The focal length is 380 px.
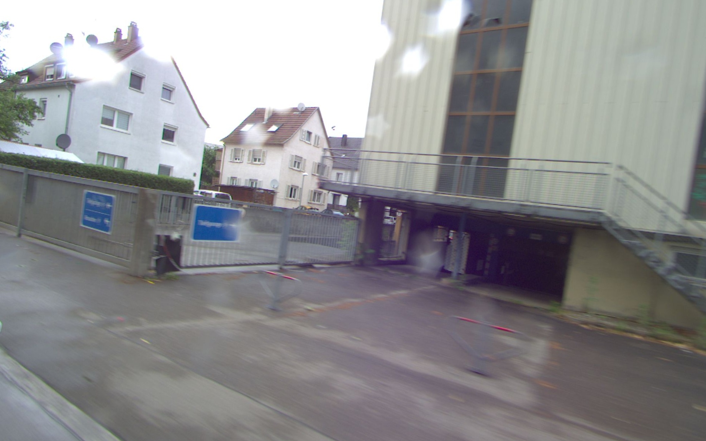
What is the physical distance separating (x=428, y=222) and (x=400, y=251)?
2526 mm

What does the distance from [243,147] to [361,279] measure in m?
31.3

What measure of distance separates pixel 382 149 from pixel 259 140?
26.9 metres

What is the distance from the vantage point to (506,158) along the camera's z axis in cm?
943

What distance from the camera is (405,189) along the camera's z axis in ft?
38.5

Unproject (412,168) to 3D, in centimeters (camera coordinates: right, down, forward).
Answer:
(169, -141, 1065)

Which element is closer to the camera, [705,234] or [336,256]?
[705,234]

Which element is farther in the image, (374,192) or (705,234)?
(374,192)

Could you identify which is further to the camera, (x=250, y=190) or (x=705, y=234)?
(x=250, y=190)

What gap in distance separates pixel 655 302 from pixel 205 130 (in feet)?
98.1

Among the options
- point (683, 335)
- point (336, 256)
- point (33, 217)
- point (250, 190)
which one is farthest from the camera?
point (250, 190)

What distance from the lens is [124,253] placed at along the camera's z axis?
22.7 ft

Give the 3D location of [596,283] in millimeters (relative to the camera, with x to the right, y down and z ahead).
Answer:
(5162, 1290, 7934)

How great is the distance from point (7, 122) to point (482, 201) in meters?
23.9

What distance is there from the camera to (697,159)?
27.4 ft

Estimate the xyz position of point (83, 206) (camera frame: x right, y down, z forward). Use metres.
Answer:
(-5.50, -0.28, 7.77)

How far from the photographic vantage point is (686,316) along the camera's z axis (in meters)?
8.31

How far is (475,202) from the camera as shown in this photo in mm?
9787

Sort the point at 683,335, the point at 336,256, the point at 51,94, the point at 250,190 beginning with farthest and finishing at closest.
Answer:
the point at 250,190, the point at 51,94, the point at 336,256, the point at 683,335

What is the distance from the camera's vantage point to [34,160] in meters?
16.0

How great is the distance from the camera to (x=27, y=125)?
2208 cm

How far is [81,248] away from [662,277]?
41.3 ft

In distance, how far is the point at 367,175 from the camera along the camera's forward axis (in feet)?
41.4
